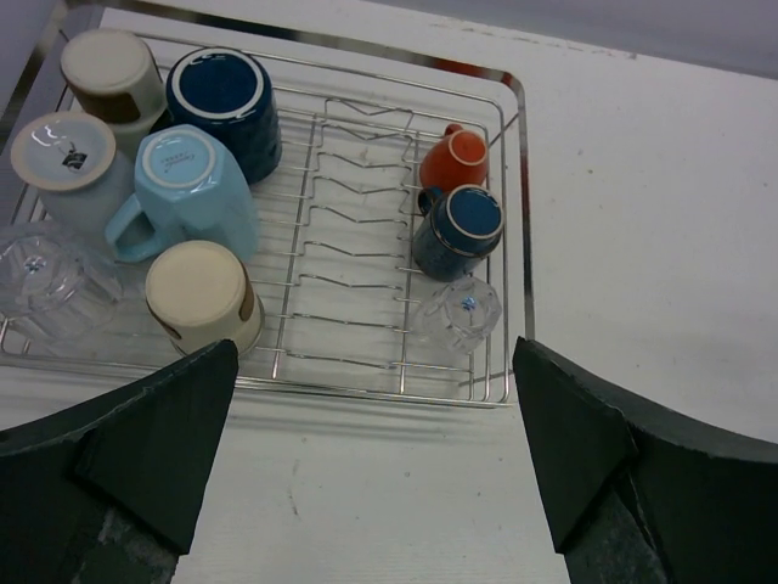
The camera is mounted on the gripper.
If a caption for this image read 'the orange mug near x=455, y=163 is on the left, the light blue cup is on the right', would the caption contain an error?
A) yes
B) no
A) yes
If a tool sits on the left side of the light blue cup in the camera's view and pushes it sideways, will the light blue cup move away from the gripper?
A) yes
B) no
B) no
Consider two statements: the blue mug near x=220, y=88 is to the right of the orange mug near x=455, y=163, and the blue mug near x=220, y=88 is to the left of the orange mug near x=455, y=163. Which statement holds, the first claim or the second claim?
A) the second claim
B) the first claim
A) the second claim
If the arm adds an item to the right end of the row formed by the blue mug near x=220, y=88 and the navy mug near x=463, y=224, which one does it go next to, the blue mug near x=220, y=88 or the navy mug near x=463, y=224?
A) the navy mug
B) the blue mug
A) the navy mug
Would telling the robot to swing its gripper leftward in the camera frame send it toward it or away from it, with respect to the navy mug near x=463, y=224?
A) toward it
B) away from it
B) away from it
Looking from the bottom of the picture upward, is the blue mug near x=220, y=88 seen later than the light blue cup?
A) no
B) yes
B) yes
